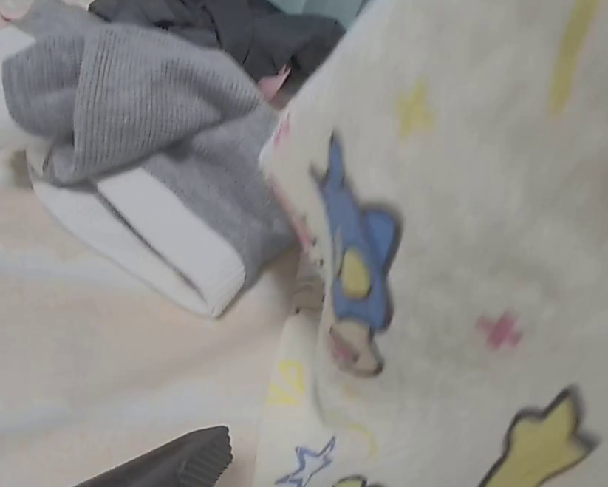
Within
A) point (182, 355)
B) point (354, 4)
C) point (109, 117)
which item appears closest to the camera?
point (182, 355)

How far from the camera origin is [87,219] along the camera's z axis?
19.1 cm

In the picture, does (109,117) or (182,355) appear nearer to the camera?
(182,355)

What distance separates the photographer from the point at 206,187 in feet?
0.68

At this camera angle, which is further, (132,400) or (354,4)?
(354,4)

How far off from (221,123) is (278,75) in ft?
0.60

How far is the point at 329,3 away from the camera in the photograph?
1.27 m

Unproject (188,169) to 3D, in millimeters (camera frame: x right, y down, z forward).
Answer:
(-64, -40, 210)

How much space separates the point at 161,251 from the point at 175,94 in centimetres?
8.7

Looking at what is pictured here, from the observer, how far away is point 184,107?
0.21m

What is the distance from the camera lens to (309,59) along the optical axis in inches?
15.56

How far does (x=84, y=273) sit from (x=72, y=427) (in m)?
0.07

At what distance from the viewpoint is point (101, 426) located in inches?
4.99

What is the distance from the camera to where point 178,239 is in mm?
184

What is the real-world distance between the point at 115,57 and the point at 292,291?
15.8 centimetres

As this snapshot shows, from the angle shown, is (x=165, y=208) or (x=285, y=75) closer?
(x=165, y=208)

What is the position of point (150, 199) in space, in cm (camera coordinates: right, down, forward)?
(-7.8, -2.2, 19.2)

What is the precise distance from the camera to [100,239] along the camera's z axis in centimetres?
18.7

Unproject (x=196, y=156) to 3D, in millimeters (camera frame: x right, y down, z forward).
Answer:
(-61, -48, 215)

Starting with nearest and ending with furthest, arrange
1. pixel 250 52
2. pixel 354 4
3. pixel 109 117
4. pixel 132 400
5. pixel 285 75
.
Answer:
pixel 132 400
pixel 109 117
pixel 250 52
pixel 285 75
pixel 354 4

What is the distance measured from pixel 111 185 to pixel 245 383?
0.12 metres

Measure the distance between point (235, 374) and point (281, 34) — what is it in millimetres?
330

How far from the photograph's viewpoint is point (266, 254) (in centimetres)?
20.7
